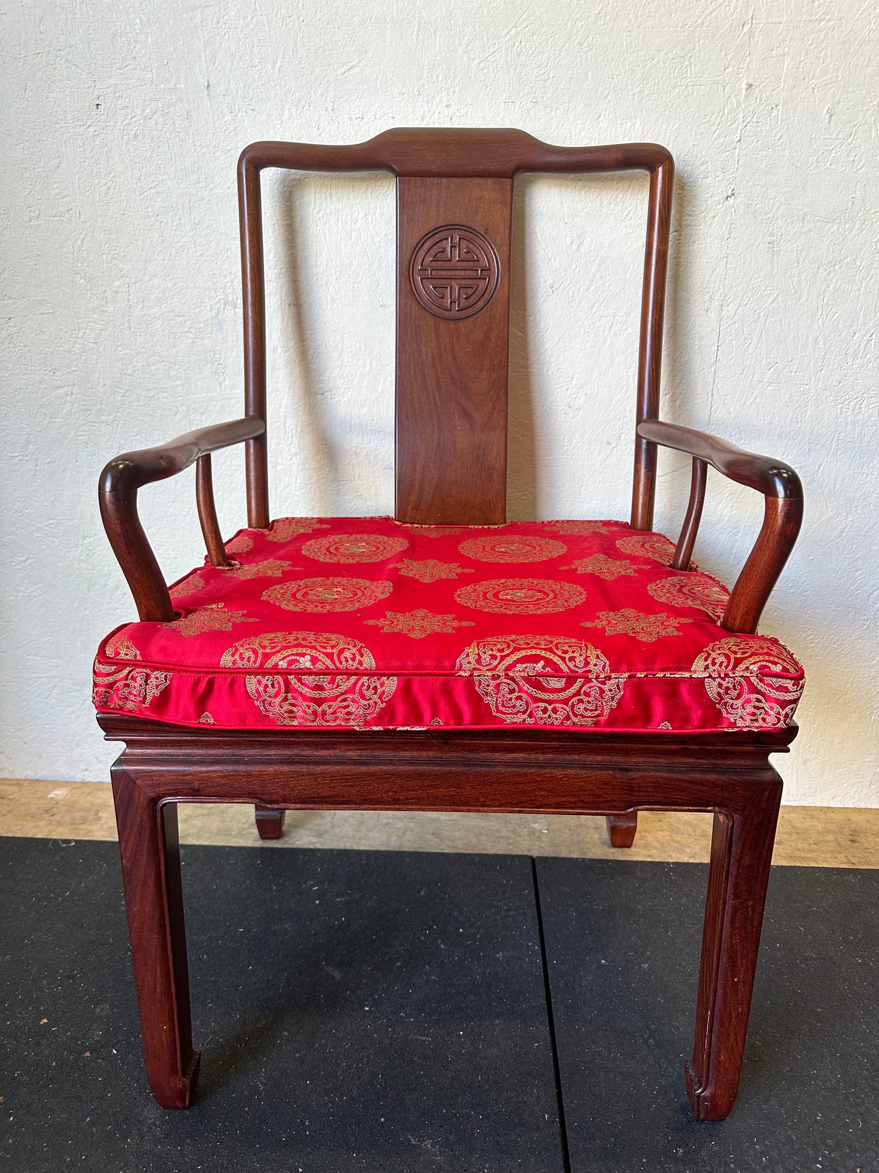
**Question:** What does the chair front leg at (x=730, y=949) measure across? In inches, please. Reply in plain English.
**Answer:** It measures about 1.8 inches.

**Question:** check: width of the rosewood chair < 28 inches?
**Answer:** Yes

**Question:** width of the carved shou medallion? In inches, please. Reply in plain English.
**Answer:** Maybe 3.9 inches.

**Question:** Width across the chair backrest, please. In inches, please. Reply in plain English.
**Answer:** 18.0 inches or so.

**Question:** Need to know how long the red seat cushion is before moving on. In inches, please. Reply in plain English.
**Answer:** Somewhere around 21.7 inches.

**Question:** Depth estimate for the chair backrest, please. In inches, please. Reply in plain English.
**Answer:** Roughly 50.6 inches.

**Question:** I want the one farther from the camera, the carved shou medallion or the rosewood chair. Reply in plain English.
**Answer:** Farther: the carved shou medallion

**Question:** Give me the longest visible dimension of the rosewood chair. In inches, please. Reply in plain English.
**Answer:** I'd put the rosewood chair at 33.0 inches.

